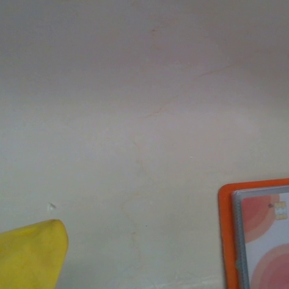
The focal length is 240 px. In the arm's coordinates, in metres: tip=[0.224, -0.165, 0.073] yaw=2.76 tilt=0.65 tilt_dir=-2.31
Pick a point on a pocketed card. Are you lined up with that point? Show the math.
Pocketed card: pixel (270, 234)
Spot straight below the gripper: (159, 212)
Gap right in the image ≈ 0.074 m
Gap up in the image ≈ -0.017 m
Image right, in the arm's axes = (cos(yaw), sin(yaw)) = (cos(2.76), sin(2.76)) = (-0.928, 0.372)
Image up, in the arm's axes = (-sin(yaw), cos(yaw)) = (-0.372, -0.928)
Move = gap right × image right + gap up × image up = 0.074 × (-0.928, 0.372) + (-0.017) × (-0.372, -0.928) = (-0.062, 0.043) m
Target = tip + move = (0.224, -0.165) + (-0.062, 0.043) = (0.162, -0.122) m
Distance to move = √((-0.062)² + 0.043²) = 0.075 m
Lined up (within 0.02 m)? 0.075 ≥ 0.02, so no
